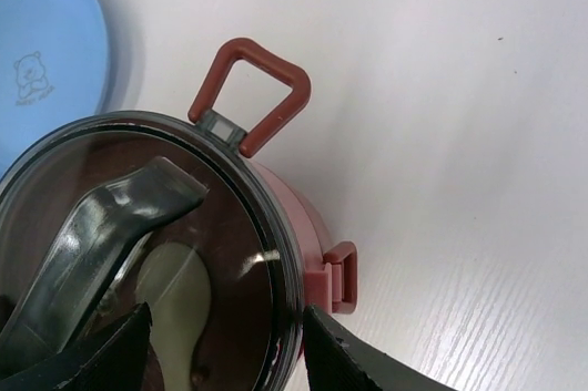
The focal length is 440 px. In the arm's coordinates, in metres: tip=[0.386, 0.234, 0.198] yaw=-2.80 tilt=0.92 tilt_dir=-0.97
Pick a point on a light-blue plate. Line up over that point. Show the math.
Light-blue plate: at (18, 58)
Where the gripper would land: (231, 306)
Offset right in the picture ≈ -0.255 m
Offset up in the picture ≈ 0.195 m
Picture right, in the arm's axes = (cos(yaw), sin(yaw)) = (cos(-2.80), sin(-2.80)) = (-0.942, -0.335)
Picture up, in the arm's axes = (-sin(yaw), cos(yaw)) = (0.335, -0.942)
Move = offset right * picture right + offset up * picture up = -0.255 * (-0.942, -0.335) + 0.195 * (0.335, -0.942) = (0.306, -0.098) m
New position = tip + move = (0.386, 0.234) + (0.306, -0.098) = (0.692, 0.136) m
Length of the move = sqrt(0.306^2 + (-0.098)^2) = 0.321 m
Lined up already (within 0.02 m)? 0.321 >= 0.02, so no
